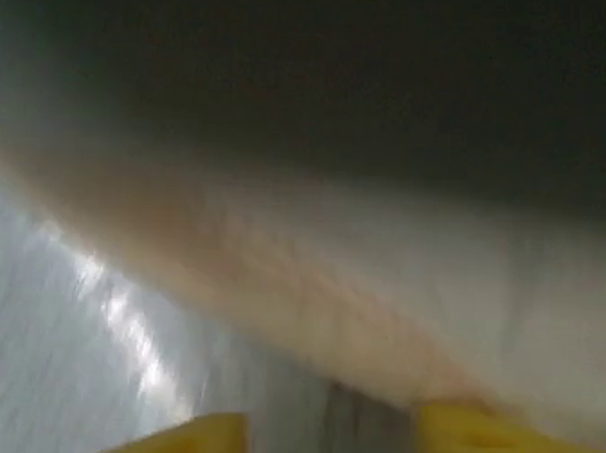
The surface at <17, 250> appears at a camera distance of 4 inches.
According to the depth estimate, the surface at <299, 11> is 4 inches from the camera.
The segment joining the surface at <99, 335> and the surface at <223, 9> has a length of 2 inches.
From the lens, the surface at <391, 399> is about 4 inches away.
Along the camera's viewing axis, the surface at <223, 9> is 4 inches out.
